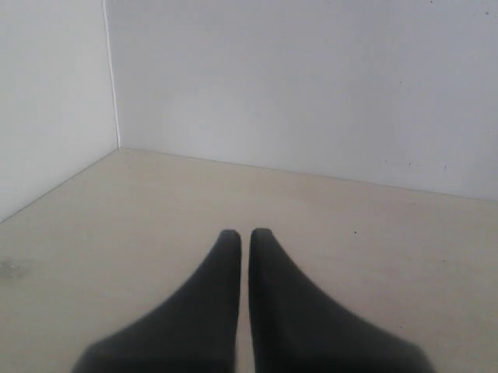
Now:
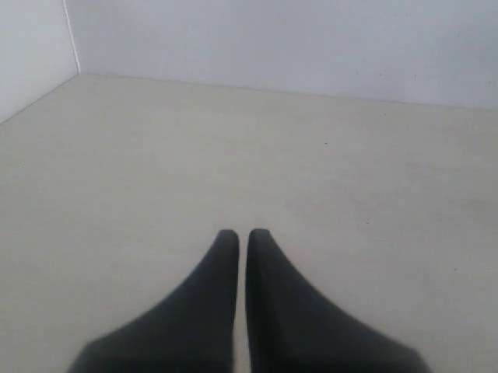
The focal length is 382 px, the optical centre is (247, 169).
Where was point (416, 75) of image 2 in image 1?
[442, 173]
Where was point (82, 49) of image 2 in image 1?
[124, 126]
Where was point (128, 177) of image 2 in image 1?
[153, 258]
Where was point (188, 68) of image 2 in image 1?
[219, 149]
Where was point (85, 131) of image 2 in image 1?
[118, 206]
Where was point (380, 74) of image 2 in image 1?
[405, 170]
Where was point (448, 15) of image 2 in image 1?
[473, 121]
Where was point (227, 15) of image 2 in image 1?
[260, 106]
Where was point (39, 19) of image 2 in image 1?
[89, 100]
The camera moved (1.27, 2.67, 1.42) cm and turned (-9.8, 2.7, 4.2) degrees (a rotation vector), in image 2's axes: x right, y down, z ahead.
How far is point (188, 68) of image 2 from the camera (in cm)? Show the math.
Same point in image 1: (219, 149)
Lens distortion: small
Without the rotation = (219, 149) rotated by (9.8, -2.7, -4.2) degrees = (196, 85)
Shift in y = 85 − 68 = 17 px
Pixels from centre = 85 − 169 = -84 px
Depth = (focal length × move down − pixels from centre × move ahead) ÷ shift = (382 × 2.67 − (-84) × 1.42) ÷ 17 = (1019.94 − (-119.28)) ÷ 17 = 1139.22 ÷ 17 = 67.0 cm
